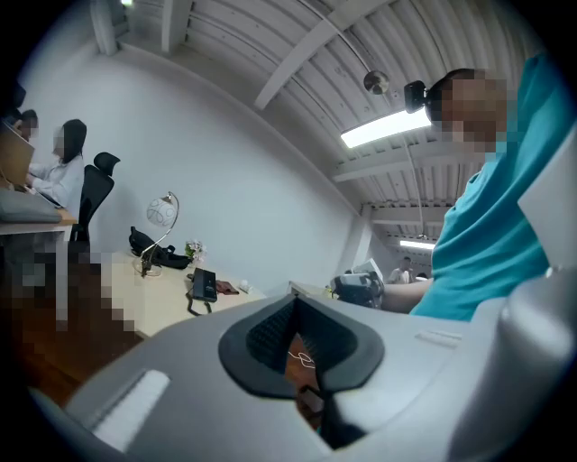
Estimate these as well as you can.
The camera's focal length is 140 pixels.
Query: Which sits in front relative to the camera, pixel (331, 188) or pixel (215, 259)? Use a full sentence.
Result: Measured from the camera, the closer of pixel (331, 188) and pixel (215, 259) is pixel (215, 259).
Query: i need the depth for pixel (251, 139)
Use a full sentence.
Result: Pixel (251, 139) sits 1.46 m from the camera.
Query: Is pixel (354, 227) more than 1 m from where the picture was taken? True or false?
Result: True
Query: What's the z-distance of pixel (322, 232) from the camera? Use a full sentence.
Result: From the lens, pixel (322, 232) is about 2.25 m away.
